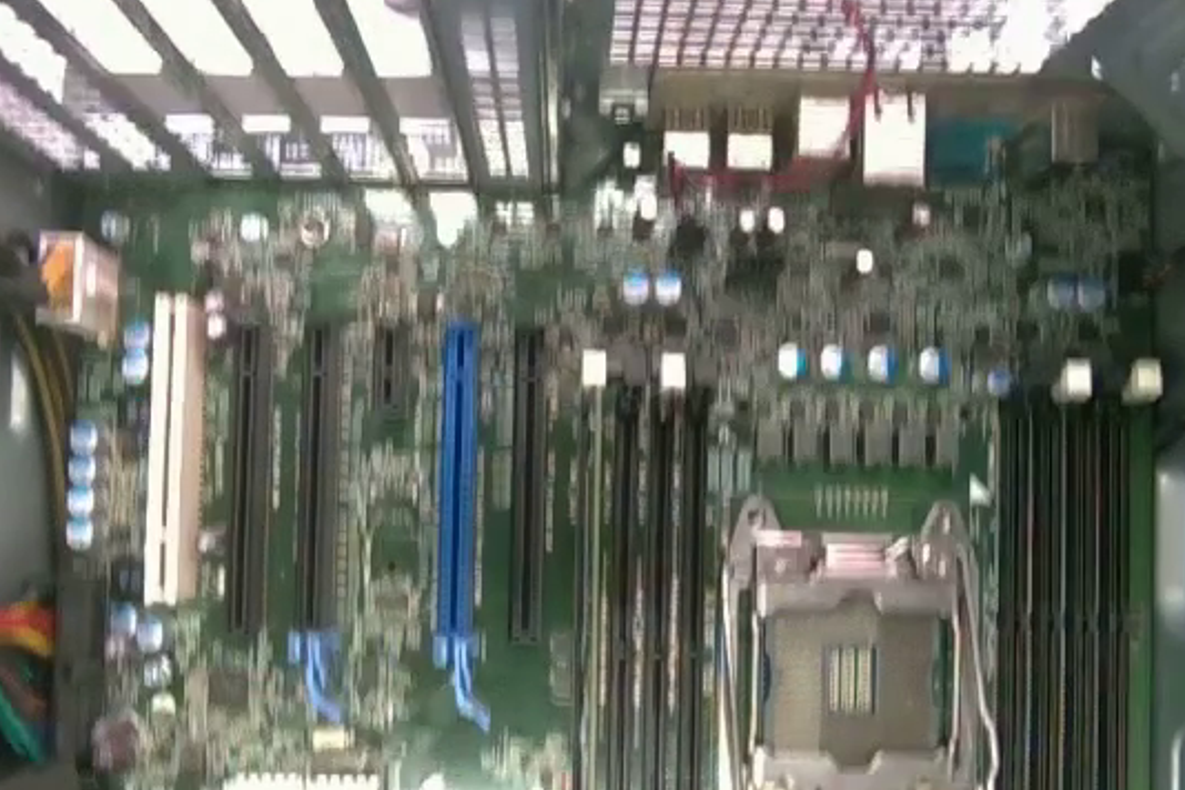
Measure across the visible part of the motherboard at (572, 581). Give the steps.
Real span ≈ 31.0 cm
Endpoints: (96, 580), (1148, 584)
Span in pixels = √((1148 − 96)² + (584 − 580)²) = 1052 px
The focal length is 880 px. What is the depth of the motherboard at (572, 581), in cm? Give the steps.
Depth = focal length × real span / span in pixels = 880 × 31.0 / 1052 = 25.9 cm
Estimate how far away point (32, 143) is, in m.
0.233
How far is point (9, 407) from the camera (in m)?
0.242
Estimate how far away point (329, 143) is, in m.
0.234
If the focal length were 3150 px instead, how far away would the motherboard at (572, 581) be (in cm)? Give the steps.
Depth = focal length × real span / span in pixels = 3150 × 31.0 / 1052 = 92.8 cm
